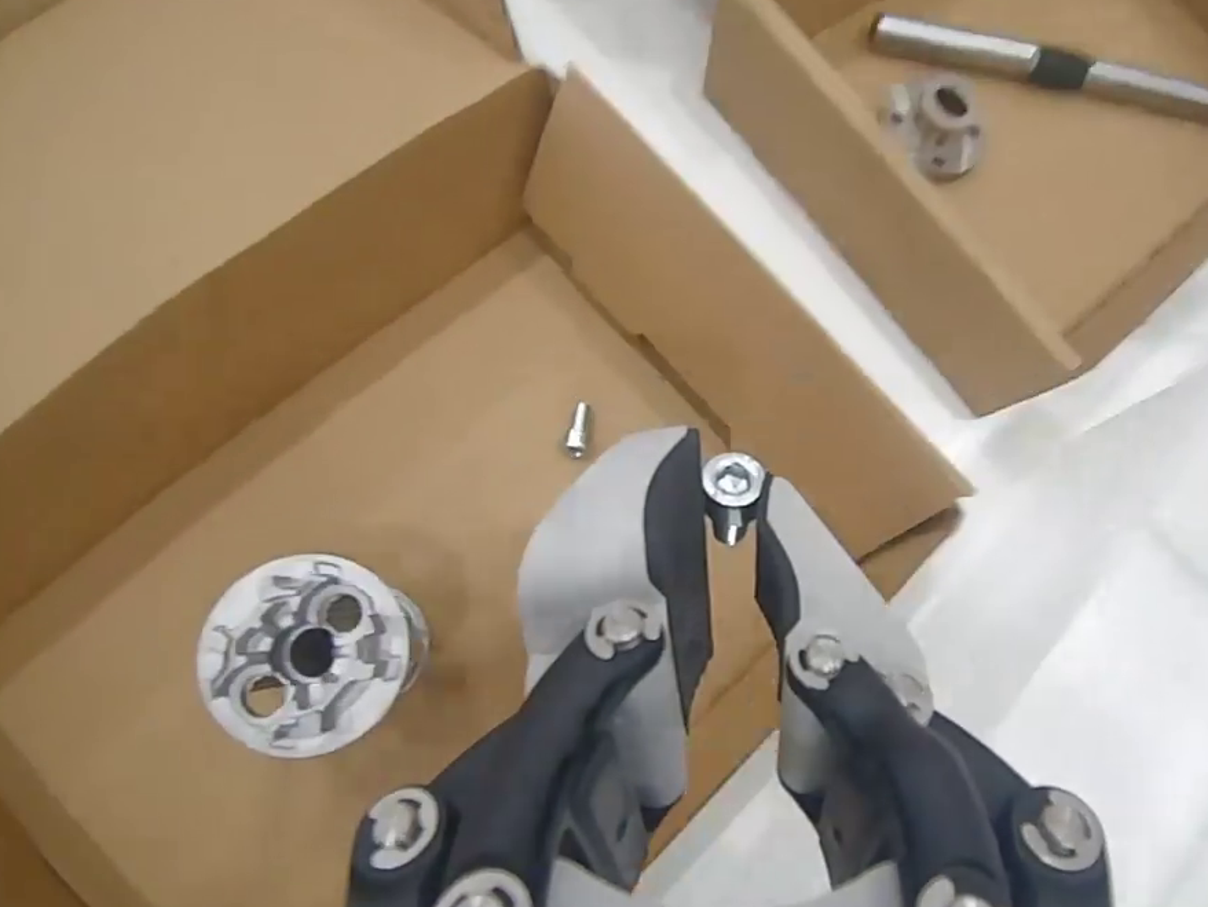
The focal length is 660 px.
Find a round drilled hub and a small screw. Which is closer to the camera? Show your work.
Round drilled hub: pixel (303, 654), depth ≈ 19.8 cm
Small screw: pixel (734, 487), depth ≈ 13.3 cm
Compare the depths: 13.3 < 19.8
Closer to the camera: small screw
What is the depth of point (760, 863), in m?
0.267
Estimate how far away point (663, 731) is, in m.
0.093
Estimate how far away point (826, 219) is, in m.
0.305
